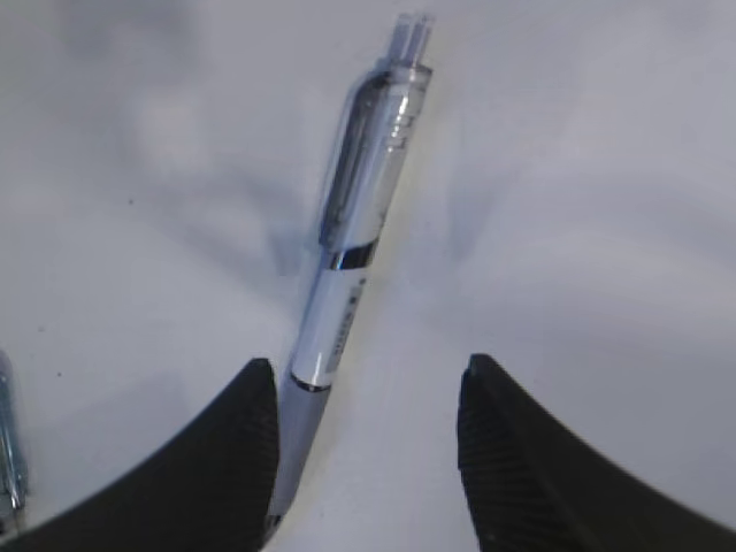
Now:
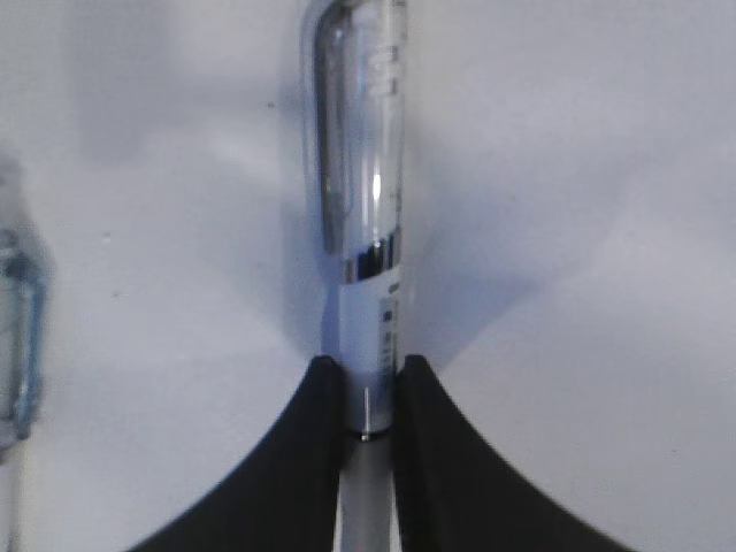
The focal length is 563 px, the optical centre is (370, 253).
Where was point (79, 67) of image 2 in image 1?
[5, 210]
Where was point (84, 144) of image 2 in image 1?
[22, 262]
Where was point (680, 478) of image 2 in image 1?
[569, 402]
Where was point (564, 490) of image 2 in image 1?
hidden
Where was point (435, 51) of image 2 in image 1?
[242, 128]
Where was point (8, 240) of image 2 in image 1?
out of view
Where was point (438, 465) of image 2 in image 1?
on the gripper
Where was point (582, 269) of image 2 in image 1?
[414, 253]
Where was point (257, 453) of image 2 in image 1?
on the gripper
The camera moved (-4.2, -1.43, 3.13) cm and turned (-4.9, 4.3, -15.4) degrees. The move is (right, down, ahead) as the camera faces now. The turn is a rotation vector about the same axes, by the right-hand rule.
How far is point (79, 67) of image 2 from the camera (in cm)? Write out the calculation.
In image 1: (5, 210)
Lens distortion: small
Without the rotation = (5, 210) rotated by (4.9, -4.3, 15.4) degrees = (-32, 49)
Disparity in x = -32 - 79 = -111 px
Pixels from centre = -32 - 370 = -402 px
Depth = (focal length * move right - pixels from centre * move ahead) / disparity = (563 * (-4.2) - (-402) * 3.13) / (-111) = (-2364.6 - (-1258.26)) / (-111) = -1106.34 / (-111) = 10.0 cm
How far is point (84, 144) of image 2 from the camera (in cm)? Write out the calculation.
In image 1: (22, 262)
Lens distortion: small
Without the rotation = (22, 262) rotated by (4.9, -4.3, 15.4) degrees = (-25, 109)
Disparity in x = -25 - 84 = -109 px
Pixels from centre = -25 - 370 = -395 px
Depth = (focal length * move right - pixels from centre * move ahead) / disparity = (563 * (-4.2) - (-395) * 3.13) / (-109) = (-2364.6 - (-1236.35)) / (-109) = -1128.25 / (-109) = 10.4 cm
